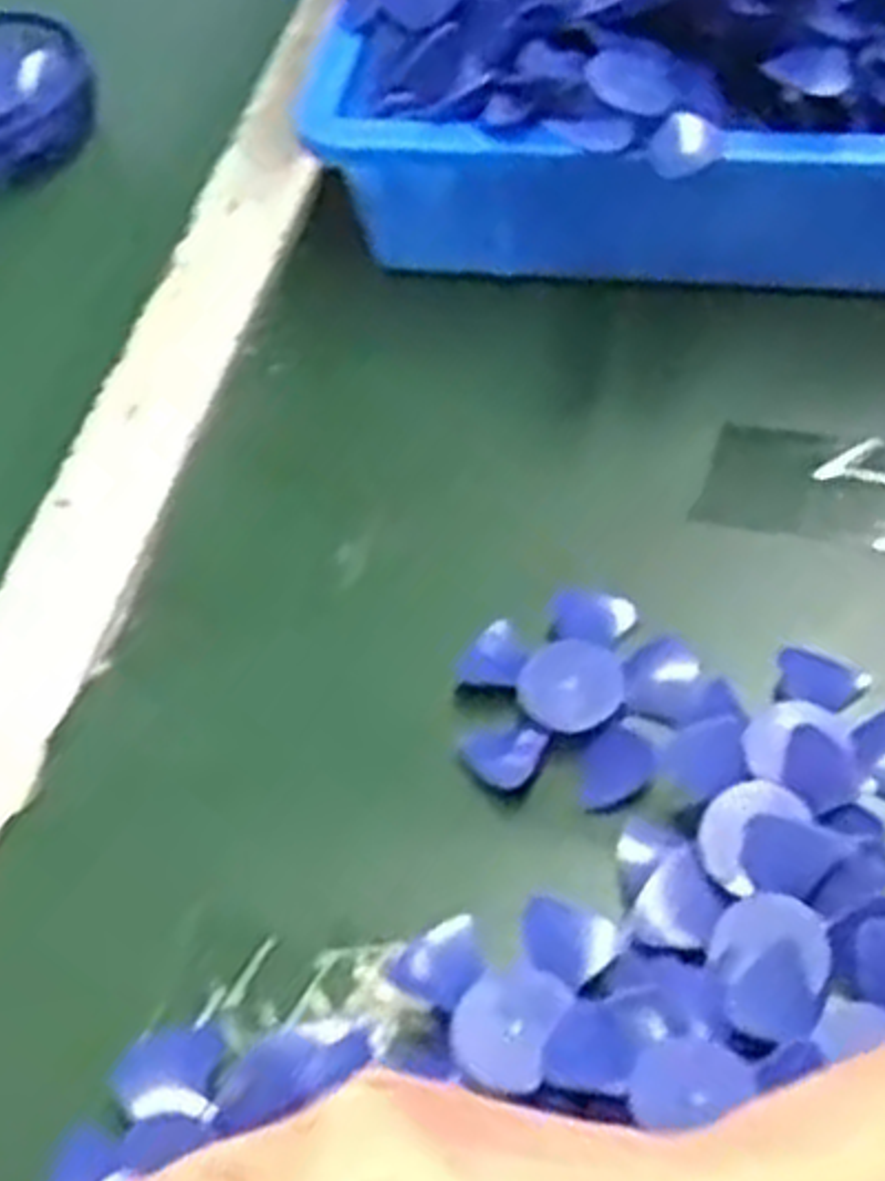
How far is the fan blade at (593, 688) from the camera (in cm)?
51.5
